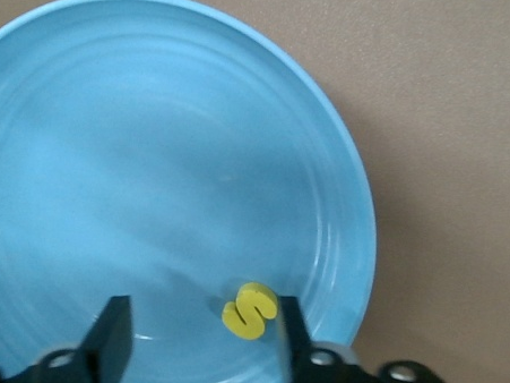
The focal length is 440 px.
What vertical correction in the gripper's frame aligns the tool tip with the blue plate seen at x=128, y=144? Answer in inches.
2.5 in up
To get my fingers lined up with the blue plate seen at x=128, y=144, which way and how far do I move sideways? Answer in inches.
1.4 in to the left
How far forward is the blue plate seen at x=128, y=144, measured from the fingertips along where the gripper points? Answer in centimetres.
about 3.6 cm
